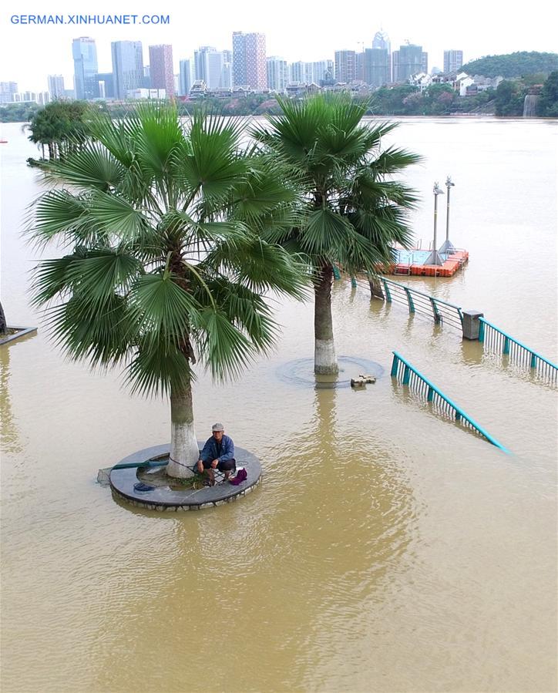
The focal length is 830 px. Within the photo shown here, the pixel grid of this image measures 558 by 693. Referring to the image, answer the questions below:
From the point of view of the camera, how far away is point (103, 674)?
732 cm

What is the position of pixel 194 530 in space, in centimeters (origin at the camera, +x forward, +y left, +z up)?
(995, 101, -222)

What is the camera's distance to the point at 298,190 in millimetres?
11289

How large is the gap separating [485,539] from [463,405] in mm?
4846

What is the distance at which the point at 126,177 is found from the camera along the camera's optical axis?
9.76m

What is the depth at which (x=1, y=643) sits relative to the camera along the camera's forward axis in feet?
25.8

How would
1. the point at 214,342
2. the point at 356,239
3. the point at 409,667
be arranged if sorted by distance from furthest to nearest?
the point at 356,239 > the point at 214,342 > the point at 409,667

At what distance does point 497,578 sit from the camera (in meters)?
8.69

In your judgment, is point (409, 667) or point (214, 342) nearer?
point (409, 667)

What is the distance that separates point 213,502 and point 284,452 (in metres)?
2.17

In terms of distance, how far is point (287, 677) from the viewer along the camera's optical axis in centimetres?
728

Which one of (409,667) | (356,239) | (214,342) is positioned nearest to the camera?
(409,667)

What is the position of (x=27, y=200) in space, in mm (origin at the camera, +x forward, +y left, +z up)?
(48562, 14766, 8547)

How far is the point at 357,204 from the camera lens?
46.9 ft

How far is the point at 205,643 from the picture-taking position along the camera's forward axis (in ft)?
25.4

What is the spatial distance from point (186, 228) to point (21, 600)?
4543mm

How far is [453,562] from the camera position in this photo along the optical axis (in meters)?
9.04

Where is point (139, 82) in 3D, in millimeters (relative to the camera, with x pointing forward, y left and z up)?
(68375, 11557, 21840)

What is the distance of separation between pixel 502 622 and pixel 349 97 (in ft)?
29.9

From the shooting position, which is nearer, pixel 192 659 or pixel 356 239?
pixel 192 659

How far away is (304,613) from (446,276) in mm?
18882

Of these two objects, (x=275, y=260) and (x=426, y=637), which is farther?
(x=275, y=260)

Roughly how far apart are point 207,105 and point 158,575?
213 inches
